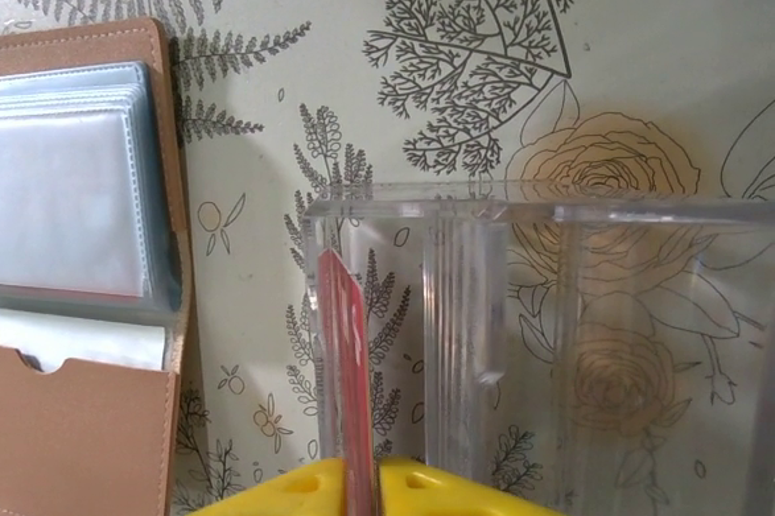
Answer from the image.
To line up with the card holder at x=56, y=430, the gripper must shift left.
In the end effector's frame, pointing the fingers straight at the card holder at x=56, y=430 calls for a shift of 9.9 cm to the left and 4.2 cm down.
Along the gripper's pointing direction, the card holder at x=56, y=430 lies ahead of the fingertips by 6.2 cm.
